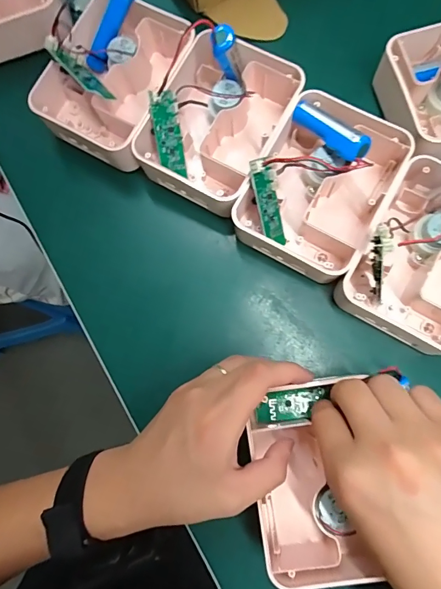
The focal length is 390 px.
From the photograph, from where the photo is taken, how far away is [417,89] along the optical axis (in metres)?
0.307

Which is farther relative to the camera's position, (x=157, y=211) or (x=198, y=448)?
(x=157, y=211)

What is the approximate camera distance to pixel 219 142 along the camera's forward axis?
33.8cm

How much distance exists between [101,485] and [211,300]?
160mm

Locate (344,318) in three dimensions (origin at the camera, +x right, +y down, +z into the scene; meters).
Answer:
(0.103, 0.020, 0.325)

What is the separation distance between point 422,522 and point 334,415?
6.7 centimetres

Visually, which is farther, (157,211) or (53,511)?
(157,211)

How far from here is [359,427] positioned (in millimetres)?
214

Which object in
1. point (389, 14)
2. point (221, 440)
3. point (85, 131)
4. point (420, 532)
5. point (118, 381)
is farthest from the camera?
point (389, 14)

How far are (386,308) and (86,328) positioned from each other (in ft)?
0.804

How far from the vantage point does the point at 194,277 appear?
1.107 feet

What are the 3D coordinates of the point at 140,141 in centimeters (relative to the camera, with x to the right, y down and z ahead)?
(-6.4, -12.3, 31.3)

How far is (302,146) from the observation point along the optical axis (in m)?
0.336

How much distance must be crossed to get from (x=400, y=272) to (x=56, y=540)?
31.0 cm

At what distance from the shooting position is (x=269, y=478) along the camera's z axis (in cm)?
25.5

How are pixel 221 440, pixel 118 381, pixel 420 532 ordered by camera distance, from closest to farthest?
pixel 420 532 < pixel 221 440 < pixel 118 381

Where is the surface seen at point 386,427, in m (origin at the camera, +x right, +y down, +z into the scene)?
(0.088, 0.070, 0.207)

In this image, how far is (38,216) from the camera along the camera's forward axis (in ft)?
1.113

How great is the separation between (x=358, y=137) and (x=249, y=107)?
4.37 inches

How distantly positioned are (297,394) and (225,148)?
0.217 meters

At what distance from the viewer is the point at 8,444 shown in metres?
1.155

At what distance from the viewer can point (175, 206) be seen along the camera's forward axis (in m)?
0.345
